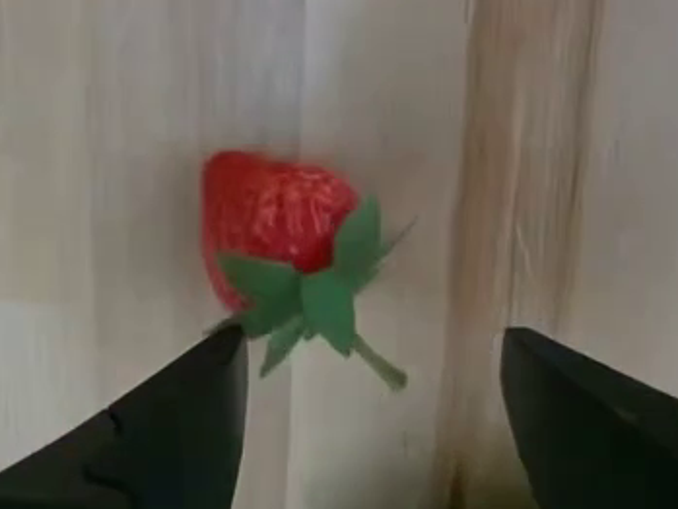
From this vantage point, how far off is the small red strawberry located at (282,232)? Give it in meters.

0.111 meters

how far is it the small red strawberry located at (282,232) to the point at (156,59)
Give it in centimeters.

4.4 centimeters

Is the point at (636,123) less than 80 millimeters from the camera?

nope

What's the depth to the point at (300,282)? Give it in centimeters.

11.4 centimeters

